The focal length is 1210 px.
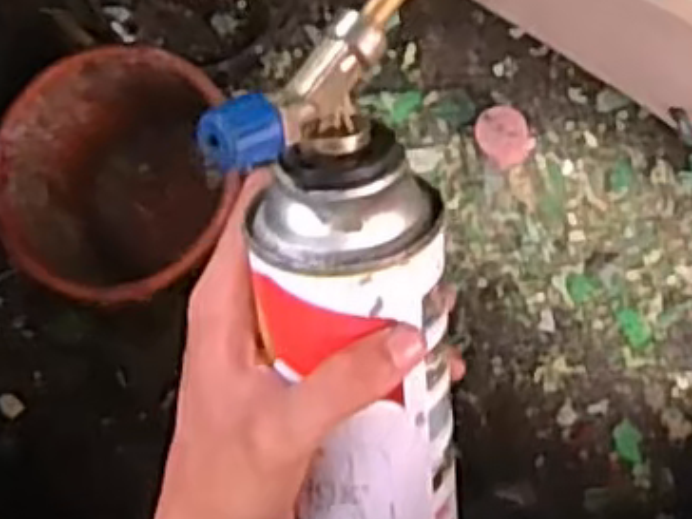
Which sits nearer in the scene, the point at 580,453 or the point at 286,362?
the point at 286,362

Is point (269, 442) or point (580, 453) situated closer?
point (269, 442)

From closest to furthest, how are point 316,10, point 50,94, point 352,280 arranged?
point 352,280
point 50,94
point 316,10

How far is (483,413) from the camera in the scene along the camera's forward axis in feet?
4.684

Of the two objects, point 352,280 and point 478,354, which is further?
point 478,354

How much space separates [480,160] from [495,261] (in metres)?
0.122

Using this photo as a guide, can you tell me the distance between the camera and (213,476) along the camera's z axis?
16.27 inches

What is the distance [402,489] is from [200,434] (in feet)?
0.243

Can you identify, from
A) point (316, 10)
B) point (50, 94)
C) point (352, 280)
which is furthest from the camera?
point (316, 10)

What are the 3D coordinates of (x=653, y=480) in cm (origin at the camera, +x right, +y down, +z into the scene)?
(35.0, 25.1, 137.7)

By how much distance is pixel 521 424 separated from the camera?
1418mm

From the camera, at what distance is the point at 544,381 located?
141.4cm

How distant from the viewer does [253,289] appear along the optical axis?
0.418m

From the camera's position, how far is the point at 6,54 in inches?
59.69

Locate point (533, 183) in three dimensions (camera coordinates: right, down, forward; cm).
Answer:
(22.4, -9.1, 144.0)

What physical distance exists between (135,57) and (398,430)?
40.31 inches

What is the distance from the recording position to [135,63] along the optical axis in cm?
137.1

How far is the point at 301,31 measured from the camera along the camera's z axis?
4.962ft

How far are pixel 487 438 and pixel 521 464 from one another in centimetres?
5.0

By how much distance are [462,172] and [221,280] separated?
3.438 feet

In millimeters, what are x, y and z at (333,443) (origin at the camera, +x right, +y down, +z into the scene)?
(-4, 63, 419)

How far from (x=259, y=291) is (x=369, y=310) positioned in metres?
0.045

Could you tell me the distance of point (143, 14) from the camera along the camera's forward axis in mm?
1517
